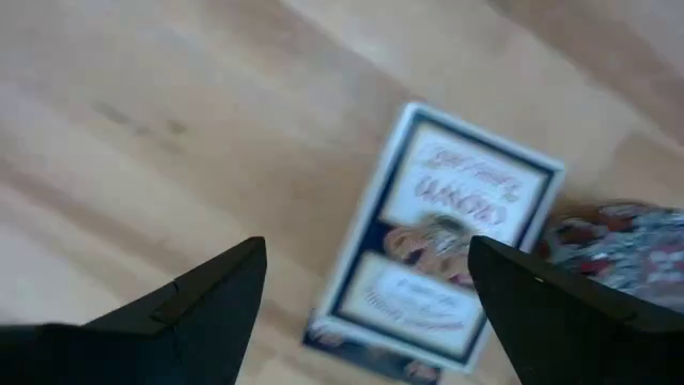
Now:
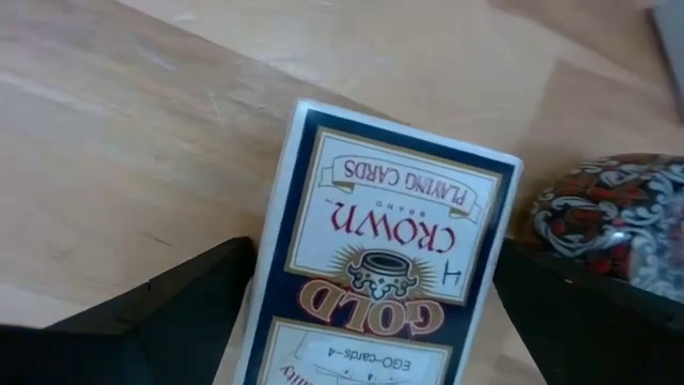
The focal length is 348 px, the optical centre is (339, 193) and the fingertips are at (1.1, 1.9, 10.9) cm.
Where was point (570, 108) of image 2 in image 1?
[633, 169]
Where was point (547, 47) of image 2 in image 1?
[624, 120]
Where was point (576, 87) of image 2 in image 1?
[642, 154]
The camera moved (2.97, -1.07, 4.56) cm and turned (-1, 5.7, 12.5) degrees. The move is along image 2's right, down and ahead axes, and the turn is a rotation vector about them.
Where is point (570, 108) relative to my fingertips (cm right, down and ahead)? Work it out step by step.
Match in image 1: (633, 169)
Lens distortion: small
Corrected for the turn = (633, 169) rotated by (1, -5.7, -12.5) degrees = (567, 110)
Shift in x = 567 − 570 = -3 px, too small to triangulate
Estimated depth ≈ 11.6 cm
Right of the camera = (x − centre x) × depth / focal length = (570 − 339) × 11.6 / 348 = 7.7 cm
Down from the camera = (y − centre y) × depth / focal length = (108 − 193) × 11.6 / 348 = -2.8 cm
From the fingertips = (right, down, depth) − fingertips = (7.7, -2.8, 11.6) − (1.1, 1.9, 10.9) = (6.6, -4.7, 0.7) cm
Between the fingers? no
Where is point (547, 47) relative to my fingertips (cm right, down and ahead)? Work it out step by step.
Match in image 1: (624, 120)
Lens distortion: small
Corrected for the turn = (624, 120) rotated by (1, -5.7, -12.5) degrees = (551, 66)
Shift in y = 66 − 47 = 19 px
Pixels from centre = 66 − 193 = -127 px
Depth = (focal length × move down − pixels from centre × move ahead) / shift = (348 × (-1.07) − (-127) × 4.56) / 19 = (-372.36 − (-579.12)) / 19 = 206.76 / 19 = 10.9 cm
Right of the camera = (x − centre x) × depth / focal length = (547 − 339) × 10.9 / 348 = 6.5 cm
Down from the camera = (y − centre y) × depth / focal length = (47 − 193) × 10.9 / 348 = -4.6 cm
From the fingertips = (right, down, depth) − fingertips = (6.5, -4.6, 10.9) − (1.1, 1.9, 10.9) = (5.4, -6.5, 0.0) cm
Between the fingers? no
